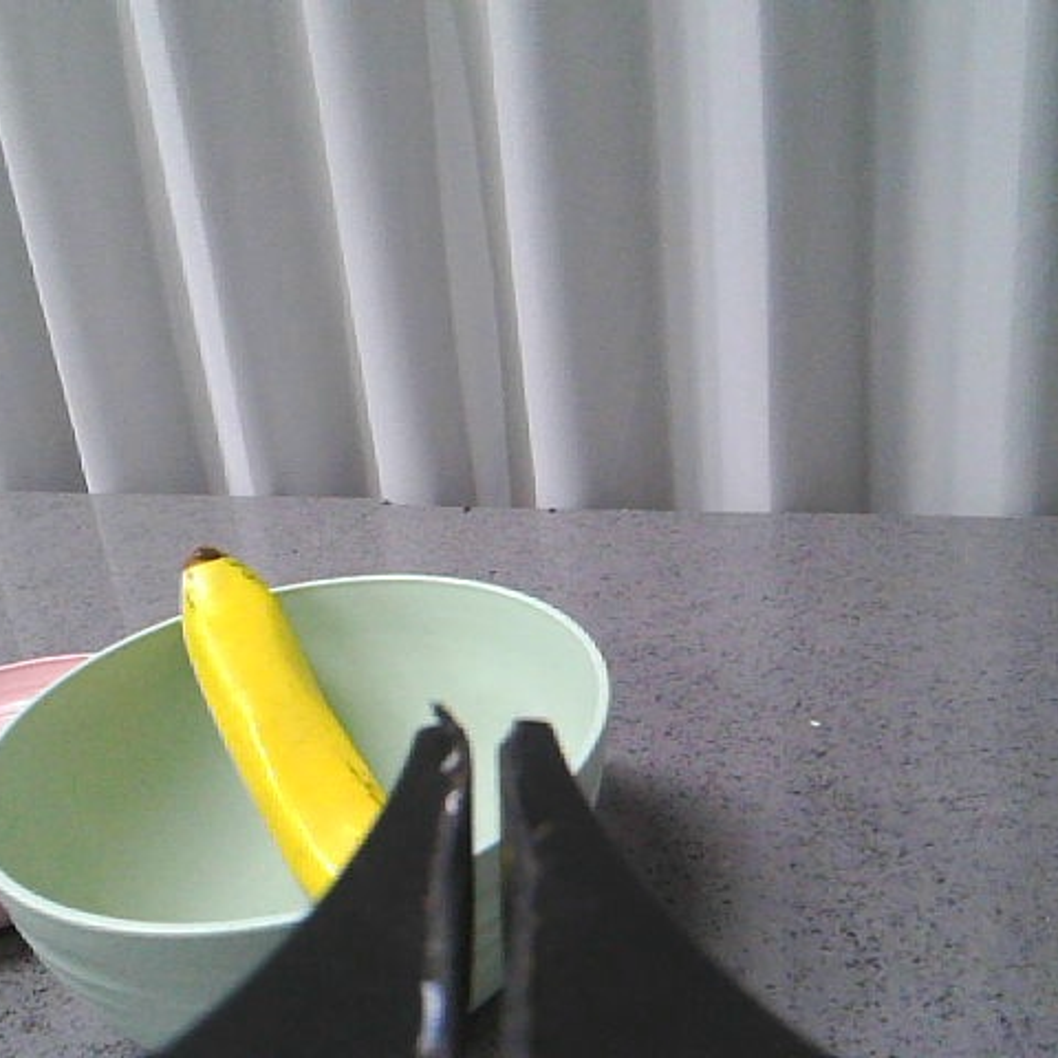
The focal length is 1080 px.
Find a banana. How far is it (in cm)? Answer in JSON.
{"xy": [314, 787], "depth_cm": 36.5}
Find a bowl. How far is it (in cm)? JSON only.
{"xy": [122, 847], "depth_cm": 37.2}
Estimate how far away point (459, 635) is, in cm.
41.7
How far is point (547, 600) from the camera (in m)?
0.620
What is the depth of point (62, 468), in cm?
93.2
